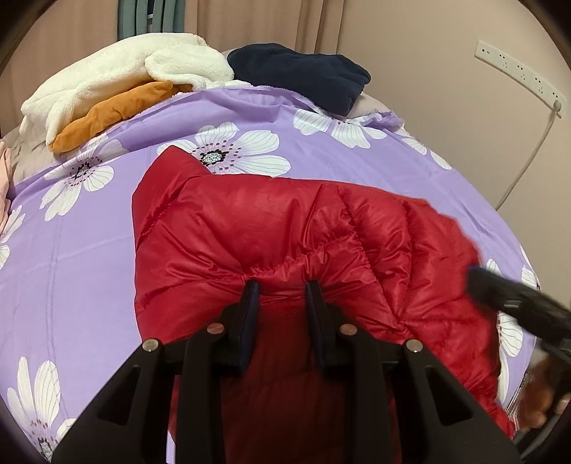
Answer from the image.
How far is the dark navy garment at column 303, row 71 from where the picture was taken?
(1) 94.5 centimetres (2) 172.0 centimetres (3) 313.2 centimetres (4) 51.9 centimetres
4

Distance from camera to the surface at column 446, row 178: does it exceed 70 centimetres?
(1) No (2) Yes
1

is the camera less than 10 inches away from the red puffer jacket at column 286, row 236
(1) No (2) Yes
2

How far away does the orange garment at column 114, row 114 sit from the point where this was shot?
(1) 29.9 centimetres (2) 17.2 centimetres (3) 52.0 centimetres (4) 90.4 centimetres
1

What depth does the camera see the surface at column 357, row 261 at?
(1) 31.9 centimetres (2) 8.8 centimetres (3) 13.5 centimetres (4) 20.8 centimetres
3

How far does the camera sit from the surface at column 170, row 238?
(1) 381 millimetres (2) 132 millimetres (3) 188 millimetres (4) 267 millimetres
2

